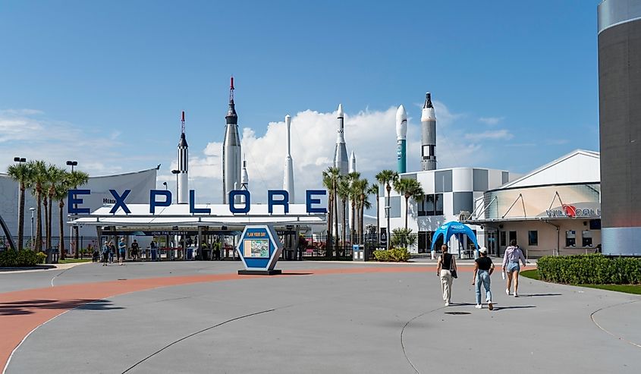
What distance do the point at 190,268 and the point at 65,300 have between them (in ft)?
64.5

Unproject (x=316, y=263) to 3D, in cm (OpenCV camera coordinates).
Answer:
(-25, 514, 4531)

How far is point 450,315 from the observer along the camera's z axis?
15273 mm

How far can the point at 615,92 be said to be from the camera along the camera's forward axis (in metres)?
26.1

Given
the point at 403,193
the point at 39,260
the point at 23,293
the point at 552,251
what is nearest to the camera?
the point at 23,293

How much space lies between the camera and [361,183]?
72.0m

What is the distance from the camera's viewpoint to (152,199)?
55250 mm

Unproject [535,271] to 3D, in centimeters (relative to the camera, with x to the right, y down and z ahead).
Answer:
(960, 380, 3020)

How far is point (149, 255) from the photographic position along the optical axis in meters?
53.6

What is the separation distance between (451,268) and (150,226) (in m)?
39.1

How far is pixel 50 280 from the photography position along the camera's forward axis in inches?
1073

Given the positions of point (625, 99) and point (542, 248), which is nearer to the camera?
point (625, 99)

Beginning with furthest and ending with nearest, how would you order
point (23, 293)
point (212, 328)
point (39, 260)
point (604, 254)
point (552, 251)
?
point (552, 251)
point (39, 260)
point (604, 254)
point (23, 293)
point (212, 328)

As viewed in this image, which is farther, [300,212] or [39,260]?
[300,212]

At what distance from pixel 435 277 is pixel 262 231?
8.16m

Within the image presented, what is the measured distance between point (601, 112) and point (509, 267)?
1028 cm

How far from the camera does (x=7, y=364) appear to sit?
31.2 feet

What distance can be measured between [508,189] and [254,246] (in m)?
32.0

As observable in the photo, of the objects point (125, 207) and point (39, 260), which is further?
point (125, 207)

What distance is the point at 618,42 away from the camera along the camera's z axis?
26.3m

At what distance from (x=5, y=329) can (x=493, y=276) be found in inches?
852

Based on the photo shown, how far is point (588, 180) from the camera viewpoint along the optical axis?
55344mm

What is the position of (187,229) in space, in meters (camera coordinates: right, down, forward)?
(-10.75, 3.44, 54.69)
